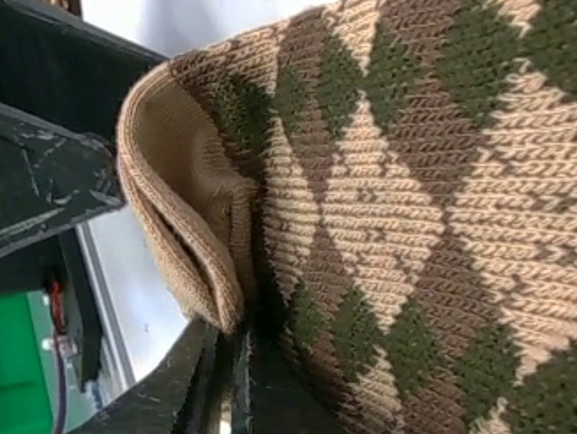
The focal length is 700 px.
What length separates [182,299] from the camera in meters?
0.140

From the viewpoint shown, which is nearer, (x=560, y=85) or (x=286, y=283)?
(x=560, y=85)

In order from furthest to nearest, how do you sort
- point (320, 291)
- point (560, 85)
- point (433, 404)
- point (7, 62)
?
point (7, 62) → point (320, 291) → point (433, 404) → point (560, 85)

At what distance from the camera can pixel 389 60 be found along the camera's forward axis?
0.095 metres

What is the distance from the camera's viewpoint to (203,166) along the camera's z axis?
0.134m

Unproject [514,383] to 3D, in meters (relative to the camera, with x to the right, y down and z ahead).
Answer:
(0.027, 0.020, 0.083)

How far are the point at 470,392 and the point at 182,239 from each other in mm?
60

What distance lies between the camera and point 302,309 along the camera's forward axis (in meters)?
0.122

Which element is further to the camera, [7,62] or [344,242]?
[7,62]

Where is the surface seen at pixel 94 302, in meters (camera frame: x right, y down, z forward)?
(-0.107, 0.047, 0.377)

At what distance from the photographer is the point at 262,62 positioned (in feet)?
0.403

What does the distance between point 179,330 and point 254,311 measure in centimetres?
10.6

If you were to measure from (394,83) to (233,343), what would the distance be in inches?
2.15

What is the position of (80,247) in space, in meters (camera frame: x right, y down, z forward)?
(-0.121, 0.018, 0.398)

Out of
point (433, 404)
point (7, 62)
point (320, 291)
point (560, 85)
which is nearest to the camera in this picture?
point (560, 85)

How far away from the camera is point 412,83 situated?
3.61 inches

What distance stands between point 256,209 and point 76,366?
0.303m

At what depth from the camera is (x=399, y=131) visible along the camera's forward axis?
9.5 centimetres

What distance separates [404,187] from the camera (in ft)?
0.312

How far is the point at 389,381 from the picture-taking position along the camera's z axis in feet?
0.339

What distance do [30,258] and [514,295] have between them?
1.237ft

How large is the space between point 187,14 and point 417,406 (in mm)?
128

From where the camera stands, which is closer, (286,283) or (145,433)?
(145,433)
